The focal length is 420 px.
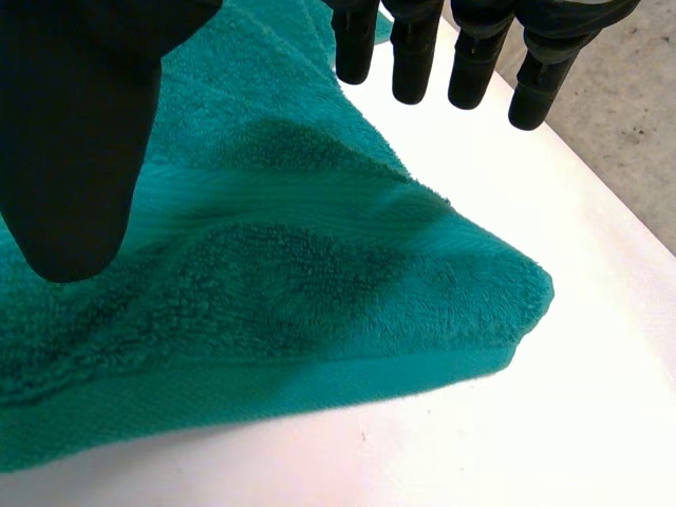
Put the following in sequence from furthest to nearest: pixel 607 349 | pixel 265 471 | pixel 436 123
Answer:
pixel 436 123 → pixel 607 349 → pixel 265 471

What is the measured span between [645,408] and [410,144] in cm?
24.2

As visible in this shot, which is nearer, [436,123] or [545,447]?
[545,447]

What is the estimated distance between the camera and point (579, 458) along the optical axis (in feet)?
0.672

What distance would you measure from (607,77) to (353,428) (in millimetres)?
659

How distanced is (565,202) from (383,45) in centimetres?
25.5

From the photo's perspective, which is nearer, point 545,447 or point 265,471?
point 265,471

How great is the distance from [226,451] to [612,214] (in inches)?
22.37

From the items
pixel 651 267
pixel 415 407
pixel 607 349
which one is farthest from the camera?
pixel 651 267

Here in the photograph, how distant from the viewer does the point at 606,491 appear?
0.659 ft

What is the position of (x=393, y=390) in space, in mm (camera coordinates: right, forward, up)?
(23, 164, -55)

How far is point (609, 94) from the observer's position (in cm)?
59.1

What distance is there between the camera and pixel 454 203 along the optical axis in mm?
298

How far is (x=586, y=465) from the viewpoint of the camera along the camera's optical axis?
20.5 centimetres

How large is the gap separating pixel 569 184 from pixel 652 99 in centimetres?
20.8

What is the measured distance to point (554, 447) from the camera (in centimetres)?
20.0

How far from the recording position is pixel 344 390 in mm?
155

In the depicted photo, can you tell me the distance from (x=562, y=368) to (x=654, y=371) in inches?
5.02

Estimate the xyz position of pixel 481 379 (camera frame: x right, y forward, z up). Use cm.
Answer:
(7.0, 19.7, -6.2)

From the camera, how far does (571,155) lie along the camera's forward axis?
611 mm

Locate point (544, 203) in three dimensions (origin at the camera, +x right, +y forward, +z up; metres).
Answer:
(0.205, 0.404, 0.046)

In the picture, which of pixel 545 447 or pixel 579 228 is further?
pixel 579 228

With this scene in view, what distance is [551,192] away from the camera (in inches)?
17.19
